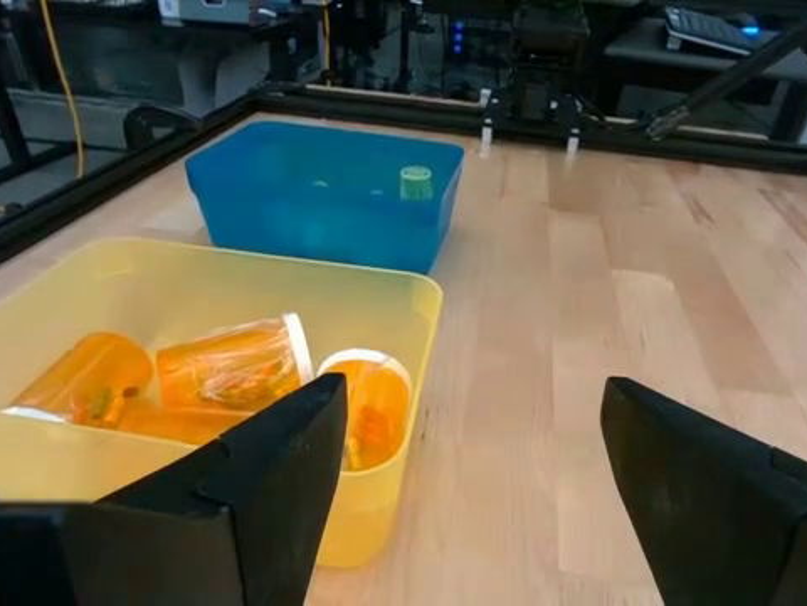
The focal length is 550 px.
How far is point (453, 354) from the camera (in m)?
0.33
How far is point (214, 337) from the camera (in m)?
0.27
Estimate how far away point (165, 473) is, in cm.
6.5
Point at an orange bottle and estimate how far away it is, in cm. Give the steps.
Location: (231, 371)
Endpoints: (161, 392), (306, 352)
Apparent size = √((306 - 161)² + (392 - 352)²) = 150 px
Physical size ≈ 7.1 cm
Distance from the camera = focal length × physical size / apparent size = 550 × 7.1 / 150 = 26.0 cm
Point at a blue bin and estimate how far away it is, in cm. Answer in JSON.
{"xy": [332, 192], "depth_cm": 36.9}
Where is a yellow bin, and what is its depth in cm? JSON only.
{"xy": [160, 292], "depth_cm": 30.8}
